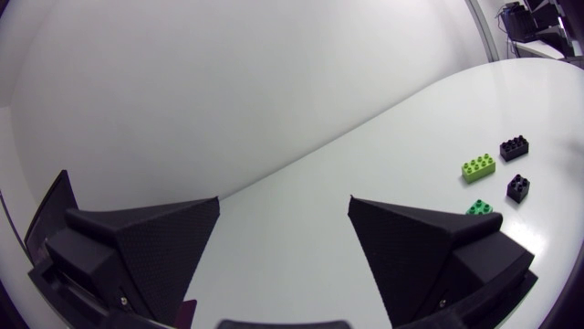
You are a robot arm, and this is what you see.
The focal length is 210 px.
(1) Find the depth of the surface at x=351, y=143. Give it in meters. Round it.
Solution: approximately 0.66 m
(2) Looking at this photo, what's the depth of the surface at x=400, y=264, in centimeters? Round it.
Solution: approximately 6 cm
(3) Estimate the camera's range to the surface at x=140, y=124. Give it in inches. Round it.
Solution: approximately 28 in
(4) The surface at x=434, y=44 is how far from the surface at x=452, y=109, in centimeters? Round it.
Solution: approximately 53 cm
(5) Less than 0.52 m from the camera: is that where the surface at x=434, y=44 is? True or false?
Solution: false
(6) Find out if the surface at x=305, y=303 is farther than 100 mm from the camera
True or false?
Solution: true
